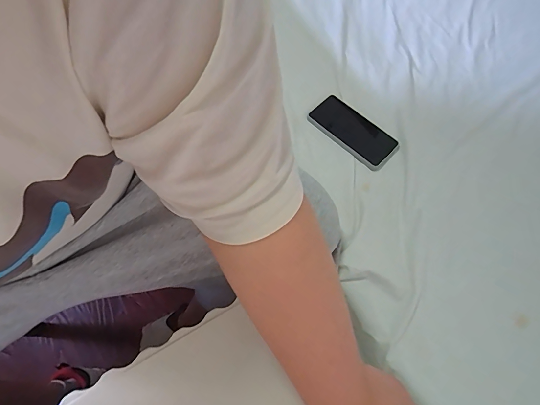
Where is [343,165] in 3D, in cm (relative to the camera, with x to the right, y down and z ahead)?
(12.9, -6.5, 60.1)

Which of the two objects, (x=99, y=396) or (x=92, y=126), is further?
(x=99, y=396)

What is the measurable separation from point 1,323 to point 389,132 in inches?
24.68

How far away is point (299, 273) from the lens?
0.745 ft

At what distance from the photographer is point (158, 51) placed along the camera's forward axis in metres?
0.153

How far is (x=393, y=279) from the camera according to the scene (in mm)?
513

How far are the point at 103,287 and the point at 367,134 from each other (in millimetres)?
492

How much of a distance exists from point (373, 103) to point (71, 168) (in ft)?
1.819

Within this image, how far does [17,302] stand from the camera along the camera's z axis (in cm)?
36.2

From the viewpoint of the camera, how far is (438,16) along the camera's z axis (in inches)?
29.68

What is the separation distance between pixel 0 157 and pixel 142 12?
10.5 cm

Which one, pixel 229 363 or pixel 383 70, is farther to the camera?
pixel 383 70

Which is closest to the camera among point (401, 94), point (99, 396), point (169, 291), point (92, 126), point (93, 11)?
point (93, 11)

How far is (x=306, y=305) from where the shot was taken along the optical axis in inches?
9.33

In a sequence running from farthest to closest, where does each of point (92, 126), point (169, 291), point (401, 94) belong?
point (169, 291) → point (401, 94) → point (92, 126)

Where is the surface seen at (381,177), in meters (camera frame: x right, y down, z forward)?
(0.193, -0.043, 0.592)

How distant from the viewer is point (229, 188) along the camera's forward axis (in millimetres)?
199

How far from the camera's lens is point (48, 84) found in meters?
0.155

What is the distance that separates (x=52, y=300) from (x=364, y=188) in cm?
47.8

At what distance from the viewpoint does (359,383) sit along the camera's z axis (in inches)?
11.15

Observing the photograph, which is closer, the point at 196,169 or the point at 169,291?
the point at 196,169

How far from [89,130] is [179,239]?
229 millimetres

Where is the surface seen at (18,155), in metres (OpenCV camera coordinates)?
(-0.134, -0.025, 0.177)
